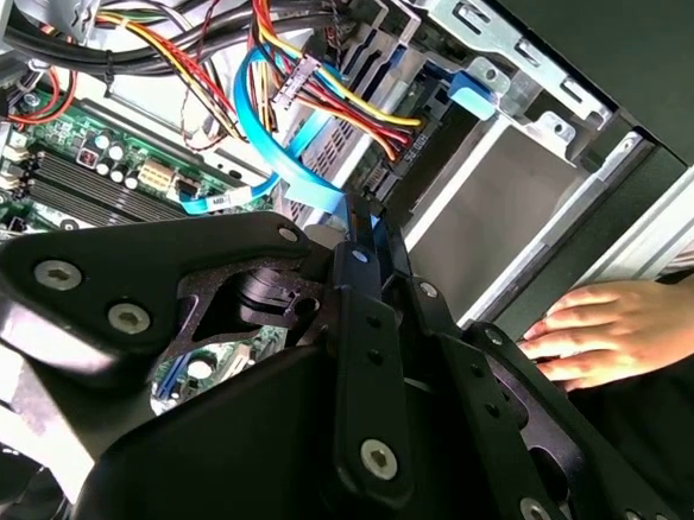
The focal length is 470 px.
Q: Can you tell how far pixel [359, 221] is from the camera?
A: Maybe 0.145m.
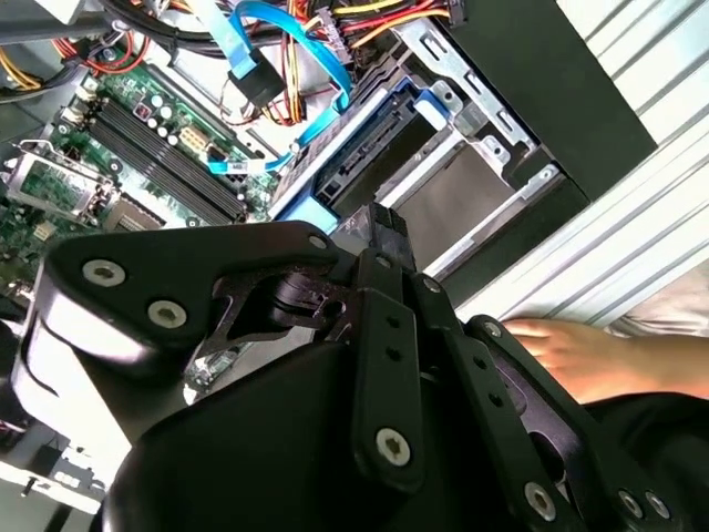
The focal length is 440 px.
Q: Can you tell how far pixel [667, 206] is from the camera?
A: Maybe 0.394m.
